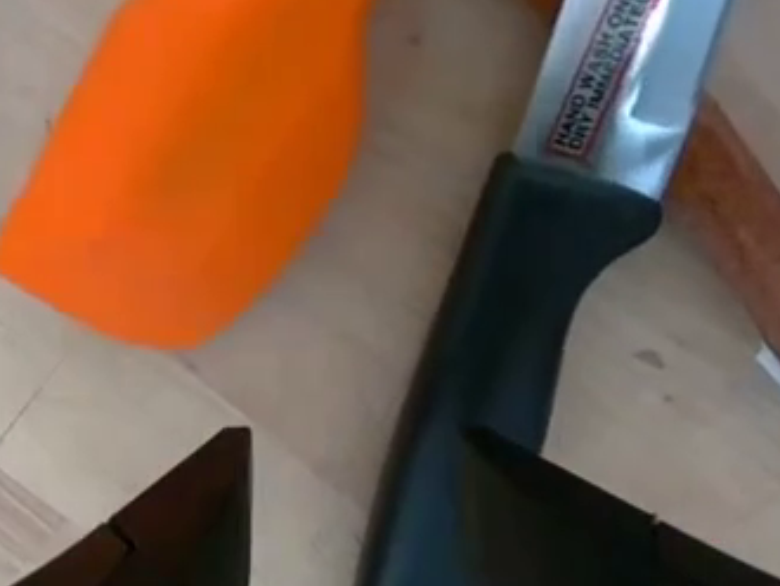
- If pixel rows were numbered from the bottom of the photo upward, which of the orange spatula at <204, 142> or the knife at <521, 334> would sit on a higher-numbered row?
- The orange spatula
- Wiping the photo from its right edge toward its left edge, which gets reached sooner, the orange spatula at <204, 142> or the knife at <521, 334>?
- The knife
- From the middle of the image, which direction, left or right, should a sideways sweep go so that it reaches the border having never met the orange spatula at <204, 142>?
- Right
